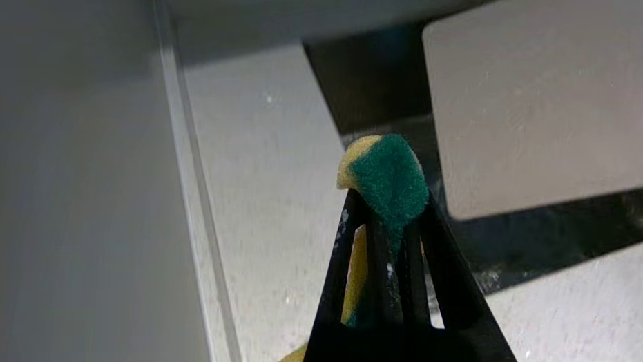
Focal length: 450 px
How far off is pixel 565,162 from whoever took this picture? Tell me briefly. The distance from the camera to pixel 565,162 is 37.9 cm.
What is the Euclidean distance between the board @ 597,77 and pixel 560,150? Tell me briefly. As the crow flies, the board @ 597,77 to pixel 560,150 is 7.3 cm.
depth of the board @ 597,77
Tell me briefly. From where the picture was taken, the board @ 597,77 is about 38.7 cm away.
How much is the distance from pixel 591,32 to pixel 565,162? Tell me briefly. Measured point to point, pixel 591,32 and pixel 565,162 are 12.6 cm apart.
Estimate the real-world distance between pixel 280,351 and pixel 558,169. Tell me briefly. Measured in 3D, the distance from pixel 280,351 to pixel 558,169 is 29.2 cm.
